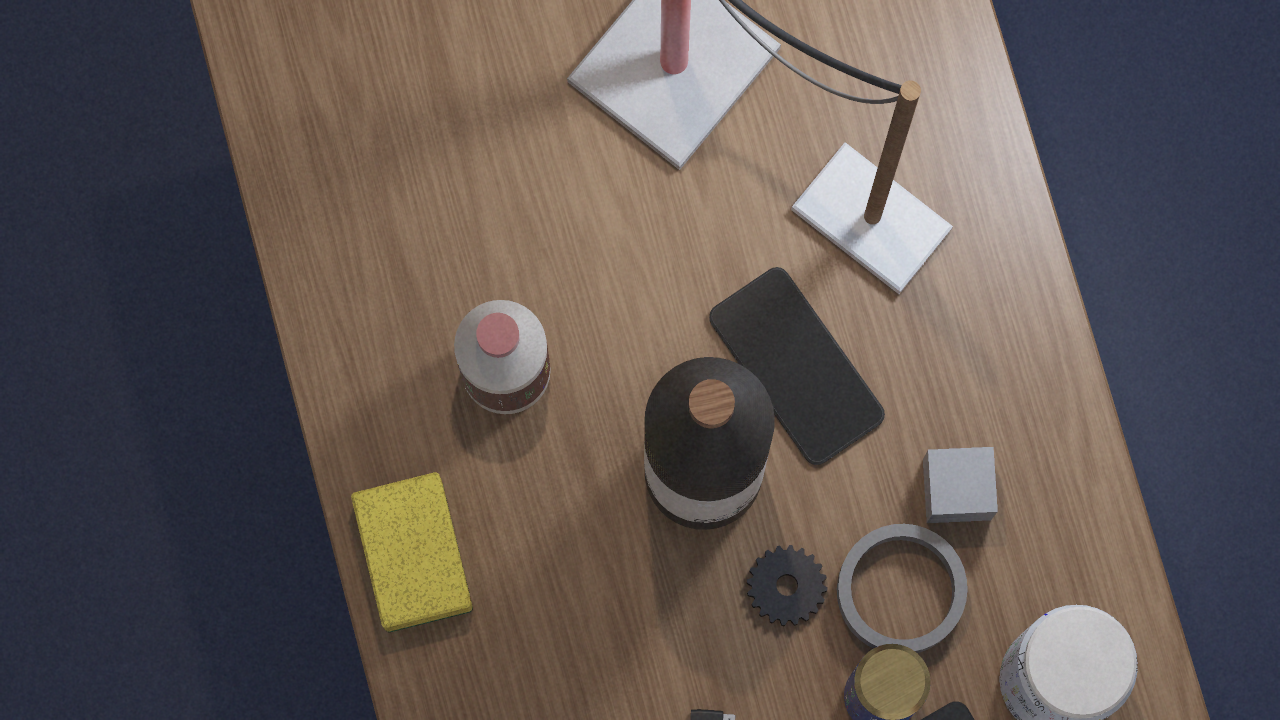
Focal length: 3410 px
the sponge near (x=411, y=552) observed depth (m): 2.48
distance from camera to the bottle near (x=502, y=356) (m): 2.40
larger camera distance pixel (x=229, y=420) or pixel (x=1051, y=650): pixel (x=229, y=420)
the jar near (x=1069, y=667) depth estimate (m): 2.35
